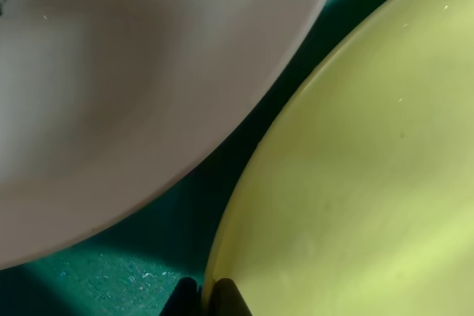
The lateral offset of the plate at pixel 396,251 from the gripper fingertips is 55 mm to the right.
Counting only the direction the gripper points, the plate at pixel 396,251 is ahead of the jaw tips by 15 mm.
